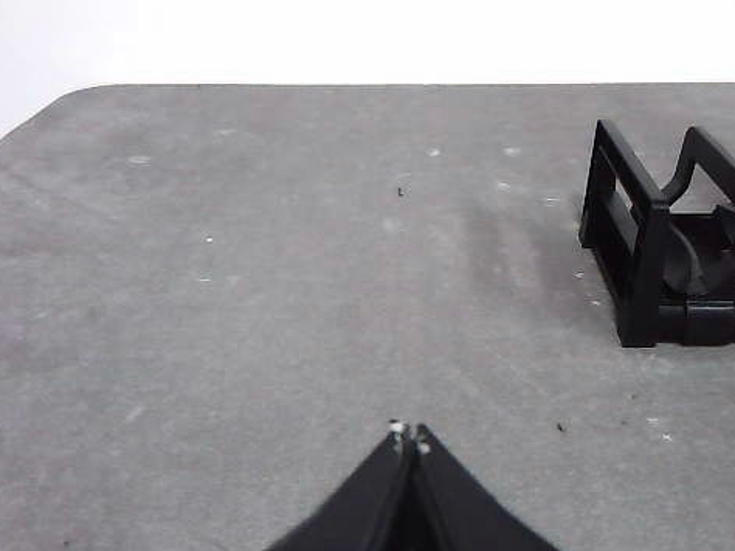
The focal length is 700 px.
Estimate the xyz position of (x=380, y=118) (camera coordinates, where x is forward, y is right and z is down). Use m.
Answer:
(0.658, 0.013, -0.145)

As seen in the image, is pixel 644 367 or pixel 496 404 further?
pixel 644 367

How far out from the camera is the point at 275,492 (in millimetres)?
271

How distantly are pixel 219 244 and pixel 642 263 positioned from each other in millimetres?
255

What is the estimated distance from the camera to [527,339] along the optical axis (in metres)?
0.35

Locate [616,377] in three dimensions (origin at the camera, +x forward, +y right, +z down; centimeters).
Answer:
(32.5, 11.7, 4.8)

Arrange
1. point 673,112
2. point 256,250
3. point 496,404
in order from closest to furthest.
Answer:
point 496,404 → point 256,250 → point 673,112

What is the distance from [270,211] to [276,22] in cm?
32.8

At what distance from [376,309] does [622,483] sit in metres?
0.16

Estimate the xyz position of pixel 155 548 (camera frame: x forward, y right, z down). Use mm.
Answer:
(251, -74, 96)

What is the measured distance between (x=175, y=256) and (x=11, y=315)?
94 millimetres

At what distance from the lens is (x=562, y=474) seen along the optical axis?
0.899 feet

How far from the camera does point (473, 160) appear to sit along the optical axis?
56.6cm

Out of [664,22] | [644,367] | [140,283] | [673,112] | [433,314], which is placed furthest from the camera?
[664,22]

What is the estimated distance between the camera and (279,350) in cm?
35.1

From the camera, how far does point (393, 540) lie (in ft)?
0.33

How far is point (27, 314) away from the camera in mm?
385

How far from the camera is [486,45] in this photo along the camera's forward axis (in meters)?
0.74

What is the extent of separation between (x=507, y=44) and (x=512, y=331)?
46.9 cm

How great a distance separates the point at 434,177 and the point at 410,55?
263 millimetres

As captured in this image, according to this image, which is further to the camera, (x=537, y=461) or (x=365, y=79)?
(x=365, y=79)

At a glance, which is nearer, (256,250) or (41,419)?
(41,419)

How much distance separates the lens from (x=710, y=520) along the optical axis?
0.25 metres
